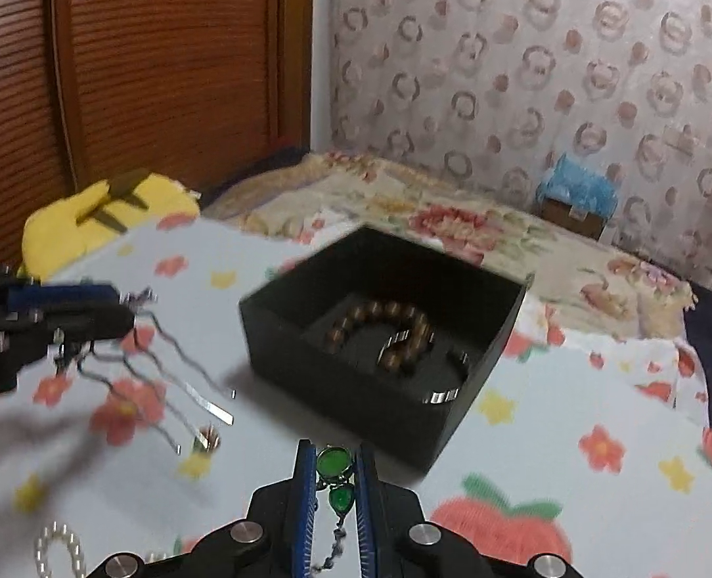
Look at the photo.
1. Assess if the spot at pixel (289, 152) is at a larger distance from the camera than the spot at pixel (71, 441). Yes or no?
yes
2. What is the distance between the camera and the spot at pixel (331, 25)? No need to be exact.
193 centimeters
3. What is the distance between the camera and the spot at pixel (678, 274)? No need to be exact.
153 centimeters
